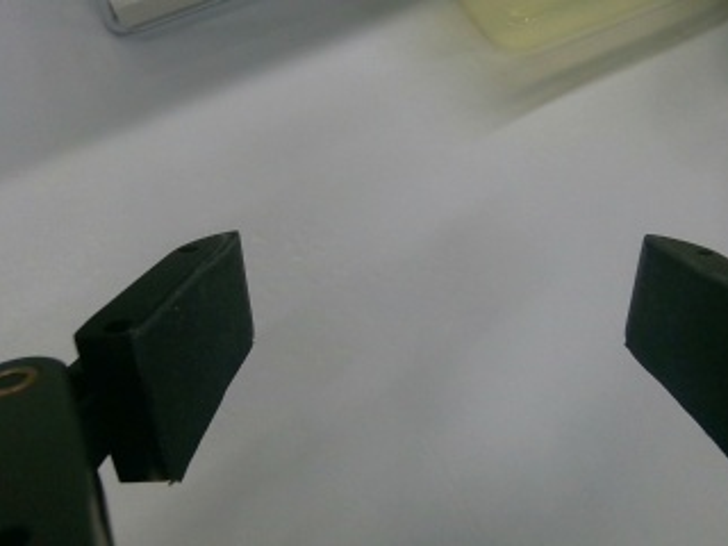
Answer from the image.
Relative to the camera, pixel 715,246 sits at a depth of 0.188 meters.
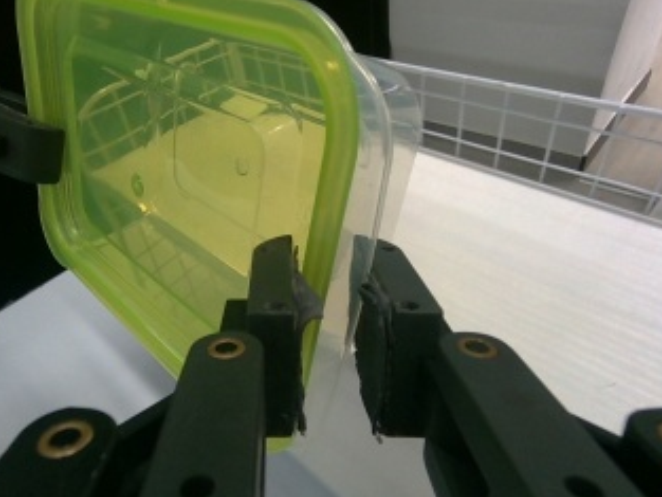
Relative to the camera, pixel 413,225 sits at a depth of 0.549 meters.
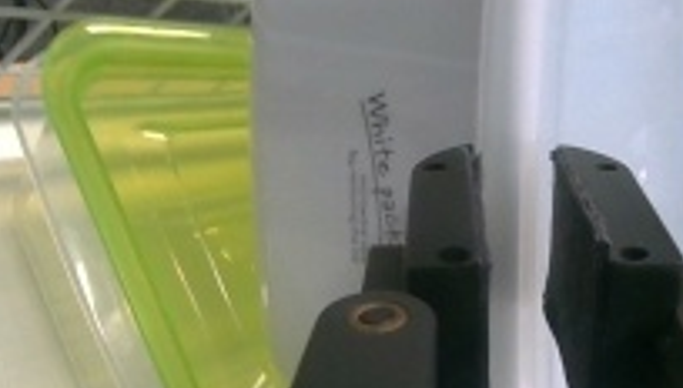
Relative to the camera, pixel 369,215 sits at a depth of 0.156 meters.
